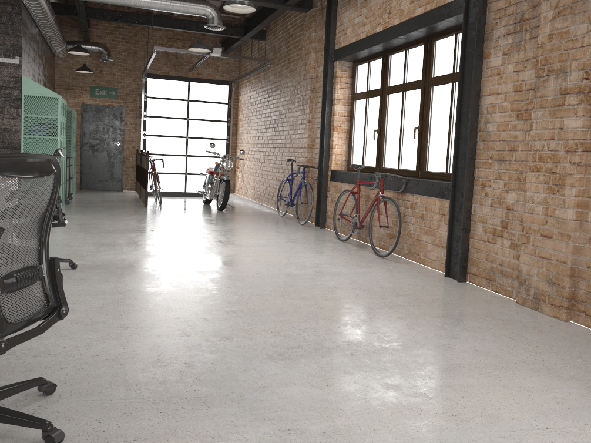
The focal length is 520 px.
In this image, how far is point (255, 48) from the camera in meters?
12.0

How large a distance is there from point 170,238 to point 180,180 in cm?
726

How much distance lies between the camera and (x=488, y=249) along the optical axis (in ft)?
15.3

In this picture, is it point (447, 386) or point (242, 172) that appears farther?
point (242, 172)

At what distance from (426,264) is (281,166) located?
5.16m

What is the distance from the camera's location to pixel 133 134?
12953 mm

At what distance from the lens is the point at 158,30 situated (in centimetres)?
1280

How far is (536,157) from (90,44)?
33.4ft

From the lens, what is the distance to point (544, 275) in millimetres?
4008

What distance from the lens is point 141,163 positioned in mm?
11330

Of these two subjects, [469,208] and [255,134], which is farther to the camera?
[255,134]

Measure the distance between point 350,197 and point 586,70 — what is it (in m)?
3.96

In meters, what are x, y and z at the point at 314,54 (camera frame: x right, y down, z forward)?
(0.32, -2.79, 8.54)

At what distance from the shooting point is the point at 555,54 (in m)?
3.87

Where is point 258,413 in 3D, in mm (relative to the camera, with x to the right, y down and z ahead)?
(-159, 829, 2301)

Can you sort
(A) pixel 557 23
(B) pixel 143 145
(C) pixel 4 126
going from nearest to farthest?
(A) pixel 557 23
(C) pixel 4 126
(B) pixel 143 145

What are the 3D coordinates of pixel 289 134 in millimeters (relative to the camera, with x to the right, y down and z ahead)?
(-117, -1642, 9784)

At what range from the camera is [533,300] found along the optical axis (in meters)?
4.12

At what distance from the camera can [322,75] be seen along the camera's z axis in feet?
27.1

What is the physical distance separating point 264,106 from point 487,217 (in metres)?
7.52

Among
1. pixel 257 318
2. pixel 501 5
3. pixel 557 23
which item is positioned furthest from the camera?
pixel 501 5

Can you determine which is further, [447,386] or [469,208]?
[469,208]

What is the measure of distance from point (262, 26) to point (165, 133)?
454 centimetres
